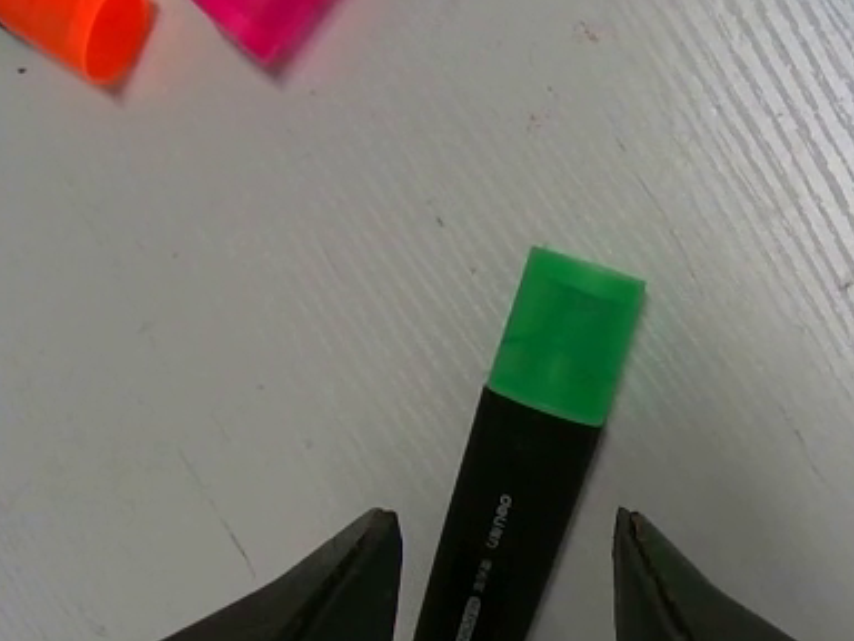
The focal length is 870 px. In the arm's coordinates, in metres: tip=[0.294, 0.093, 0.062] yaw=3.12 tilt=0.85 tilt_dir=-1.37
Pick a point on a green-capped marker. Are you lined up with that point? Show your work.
Green-capped marker: pixel (552, 383)
Spot straight below the gripper: (557, 502)
Offset right in the picture ~ -0.001 m
Offset up in the picture ~ 0.025 m
Picture right, in the arm's axes = (cos(yaw), sin(yaw)) = (cos(3.12), sin(3.12)) = (-1.000, 0.022)
Picture up, in the arm's axes = (-sin(yaw), cos(yaw)) = (-0.022, -1.000)
Move = offset right * picture right + offset up * picture up = -0.001 * (-1.000, 0.022) + 0.025 * (-0.022, -1.000) = (0.000, -0.025) m
Target = tip + move = (0.294, 0.093) + (0.000, -0.025) = (0.294, 0.068) m
Length of the move = sqrt(0.000**2 + (-0.025)**2) = 0.025 m
Lined up (within 0.02 m)? 0.025 >= 0.02, so no
